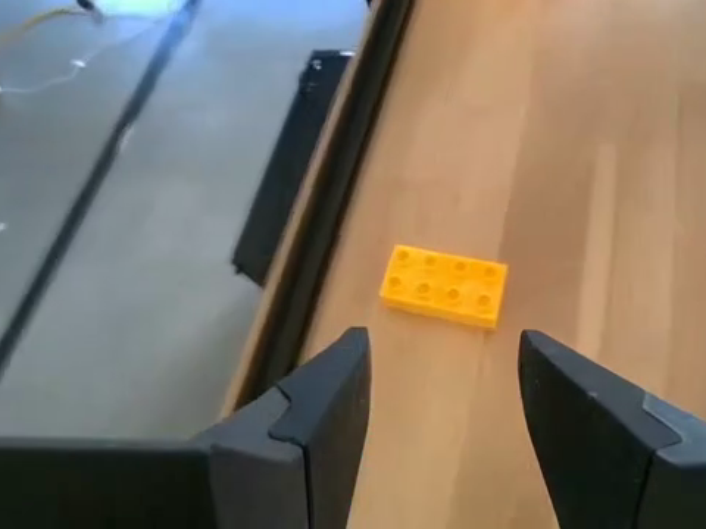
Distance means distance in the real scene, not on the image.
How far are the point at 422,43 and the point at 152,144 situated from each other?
1453mm

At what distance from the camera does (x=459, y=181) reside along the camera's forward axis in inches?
12.03

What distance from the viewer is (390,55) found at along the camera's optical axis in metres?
0.361

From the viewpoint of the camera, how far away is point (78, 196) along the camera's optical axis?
1597 mm

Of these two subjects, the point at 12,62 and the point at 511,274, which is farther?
the point at 12,62

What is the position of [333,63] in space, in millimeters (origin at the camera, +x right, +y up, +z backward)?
(-35, 379, -912)

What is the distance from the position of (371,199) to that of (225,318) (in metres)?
1.002

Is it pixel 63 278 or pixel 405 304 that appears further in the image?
pixel 63 278

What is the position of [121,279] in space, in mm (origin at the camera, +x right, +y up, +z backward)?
(-638, -44, -1393)

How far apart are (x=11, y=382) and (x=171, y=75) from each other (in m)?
1.111

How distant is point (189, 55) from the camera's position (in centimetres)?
181.2

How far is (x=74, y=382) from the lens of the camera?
4.187 feet

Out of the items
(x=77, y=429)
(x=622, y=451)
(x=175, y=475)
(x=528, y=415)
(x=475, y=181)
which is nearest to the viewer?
(x=175, y=475)

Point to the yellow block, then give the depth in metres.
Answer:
(443, 284), 0.257 metres

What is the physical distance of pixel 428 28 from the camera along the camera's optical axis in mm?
377

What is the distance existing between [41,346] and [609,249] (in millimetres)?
1487

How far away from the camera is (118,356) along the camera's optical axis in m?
1.279

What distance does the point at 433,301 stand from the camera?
10.06 inches
